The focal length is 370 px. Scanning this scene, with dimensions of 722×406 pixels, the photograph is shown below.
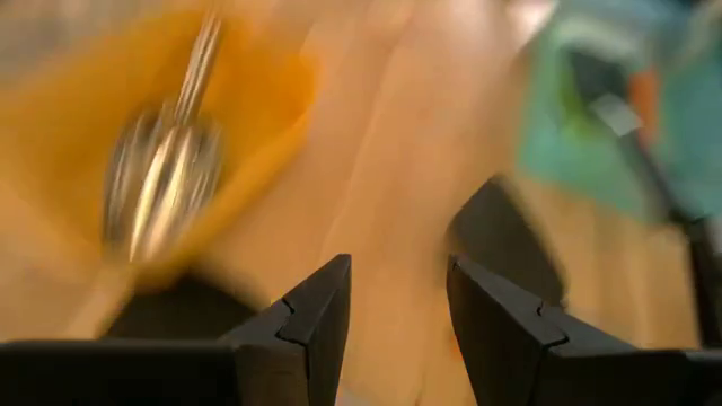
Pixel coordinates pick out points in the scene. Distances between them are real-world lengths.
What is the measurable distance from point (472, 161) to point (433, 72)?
11.5cm

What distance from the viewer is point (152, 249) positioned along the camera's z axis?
0.808 feet

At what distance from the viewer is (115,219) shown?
0.255 metres

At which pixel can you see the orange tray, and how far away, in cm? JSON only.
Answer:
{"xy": [68, 134], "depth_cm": 26.5}

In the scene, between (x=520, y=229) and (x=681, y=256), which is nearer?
(x=520, y=229)

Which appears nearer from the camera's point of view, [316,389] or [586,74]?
[316,389]

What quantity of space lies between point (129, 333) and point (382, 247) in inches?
7.47

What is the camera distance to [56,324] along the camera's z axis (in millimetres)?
239

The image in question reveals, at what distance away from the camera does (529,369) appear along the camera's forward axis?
0.205 ft

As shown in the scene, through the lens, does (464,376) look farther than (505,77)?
No

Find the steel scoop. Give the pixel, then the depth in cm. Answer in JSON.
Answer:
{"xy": [164, 169], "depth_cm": 26.5}

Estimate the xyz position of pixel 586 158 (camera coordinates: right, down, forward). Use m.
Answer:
(0.230, -0.050, 0.377)

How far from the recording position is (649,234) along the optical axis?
0.353 metres

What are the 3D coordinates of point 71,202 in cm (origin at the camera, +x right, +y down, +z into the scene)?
(-21.9, -0.3, 27.0)

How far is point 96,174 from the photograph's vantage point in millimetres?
282

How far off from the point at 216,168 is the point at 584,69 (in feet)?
1.409

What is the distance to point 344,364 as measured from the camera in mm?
258

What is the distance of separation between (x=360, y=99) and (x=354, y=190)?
0.102m

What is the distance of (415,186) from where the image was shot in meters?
0.332
